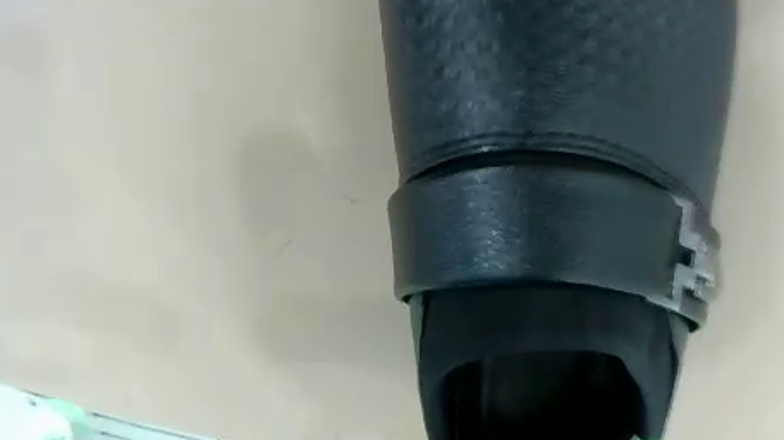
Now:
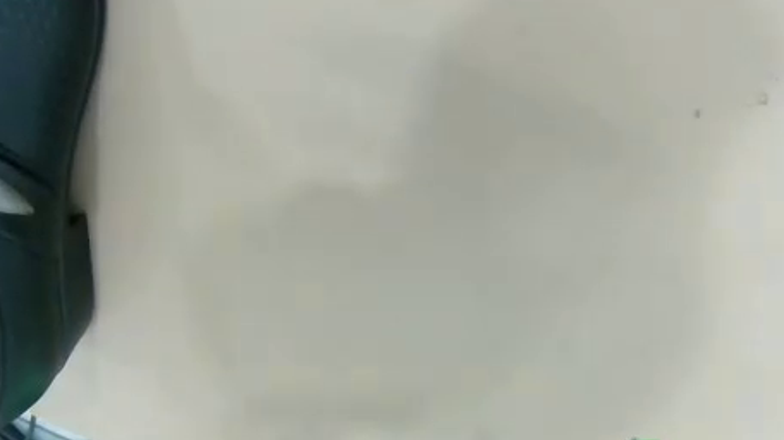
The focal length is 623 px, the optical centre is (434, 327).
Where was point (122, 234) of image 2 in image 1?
hidden
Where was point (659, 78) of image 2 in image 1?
out of view
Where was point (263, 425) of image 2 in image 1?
out of view
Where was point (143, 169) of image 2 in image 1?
[738, 202]
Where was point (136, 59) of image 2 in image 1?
[756, 73]
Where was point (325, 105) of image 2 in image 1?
out of view
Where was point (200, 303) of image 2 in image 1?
[760, 340]
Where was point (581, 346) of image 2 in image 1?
out of view
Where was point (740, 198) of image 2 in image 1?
out of view
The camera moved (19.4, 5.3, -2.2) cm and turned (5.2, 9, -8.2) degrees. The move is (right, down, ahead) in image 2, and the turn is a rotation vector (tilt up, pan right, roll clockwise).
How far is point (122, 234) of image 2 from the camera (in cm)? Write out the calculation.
Match in image 1: hidden, so can't triangulate
Depth by eye ≈ 24.7 cm
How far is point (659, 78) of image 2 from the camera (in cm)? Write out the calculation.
Match in image 1: out of view, so can't triangulate
Depth by eye ≈ 19.4 cm
